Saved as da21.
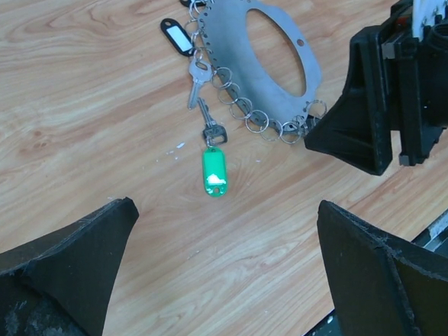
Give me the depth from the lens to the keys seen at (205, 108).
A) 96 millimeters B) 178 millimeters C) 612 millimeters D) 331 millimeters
D

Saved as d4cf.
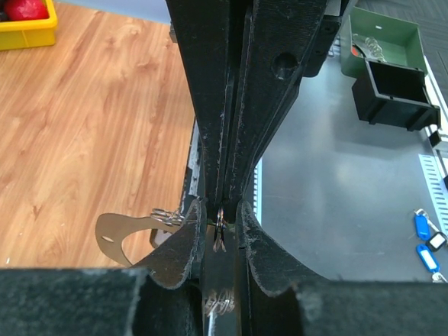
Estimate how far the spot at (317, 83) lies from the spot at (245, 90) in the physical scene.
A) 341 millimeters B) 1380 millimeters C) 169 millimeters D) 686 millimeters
D

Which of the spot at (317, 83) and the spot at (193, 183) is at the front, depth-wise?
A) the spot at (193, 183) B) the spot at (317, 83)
A

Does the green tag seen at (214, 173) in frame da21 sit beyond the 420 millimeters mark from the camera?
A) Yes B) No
B

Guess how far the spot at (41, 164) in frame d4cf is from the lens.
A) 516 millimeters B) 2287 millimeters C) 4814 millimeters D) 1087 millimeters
A

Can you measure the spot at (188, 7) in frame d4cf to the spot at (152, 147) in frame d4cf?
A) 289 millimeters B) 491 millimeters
B

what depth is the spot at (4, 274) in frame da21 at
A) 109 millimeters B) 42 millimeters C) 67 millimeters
C

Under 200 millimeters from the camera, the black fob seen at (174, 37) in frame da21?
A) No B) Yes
A

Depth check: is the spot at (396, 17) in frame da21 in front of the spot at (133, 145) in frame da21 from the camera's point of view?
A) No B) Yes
B

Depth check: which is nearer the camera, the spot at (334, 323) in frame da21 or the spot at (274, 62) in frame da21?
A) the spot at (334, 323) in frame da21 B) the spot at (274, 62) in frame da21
A

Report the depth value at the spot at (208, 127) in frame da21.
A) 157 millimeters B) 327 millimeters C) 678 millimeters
B

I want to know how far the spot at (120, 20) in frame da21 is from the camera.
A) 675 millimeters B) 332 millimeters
B

